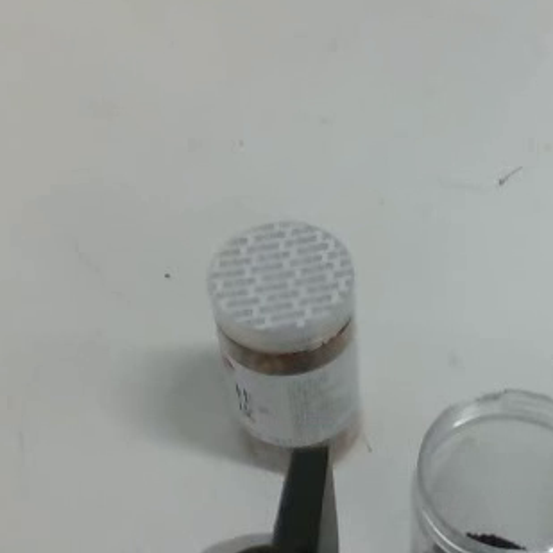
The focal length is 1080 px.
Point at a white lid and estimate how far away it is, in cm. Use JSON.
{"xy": [280, 280], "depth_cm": 46.5}
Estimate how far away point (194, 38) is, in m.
0.760
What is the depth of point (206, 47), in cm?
75.3
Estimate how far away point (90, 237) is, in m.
0.641
